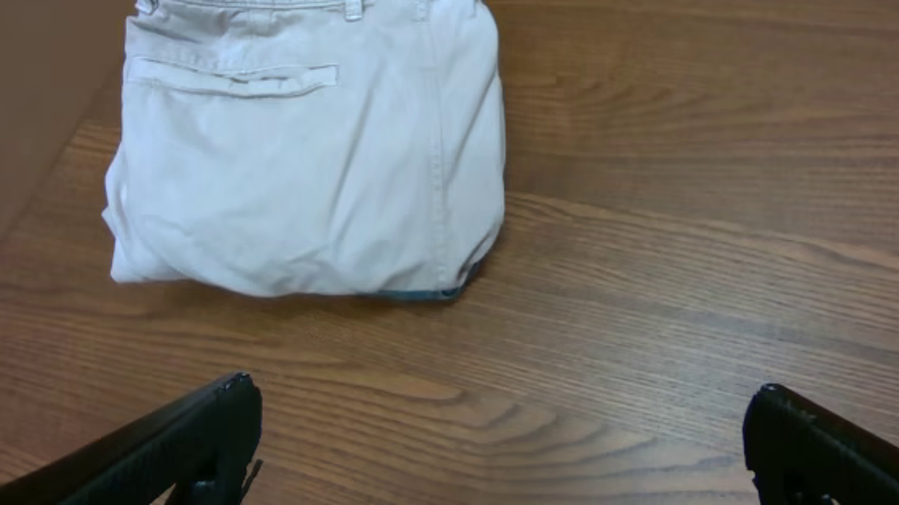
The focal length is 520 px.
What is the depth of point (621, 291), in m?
0.379
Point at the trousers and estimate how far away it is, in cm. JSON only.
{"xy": [300, 142], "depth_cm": 32.5}
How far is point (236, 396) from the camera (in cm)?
8.7
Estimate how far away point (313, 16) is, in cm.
36.0
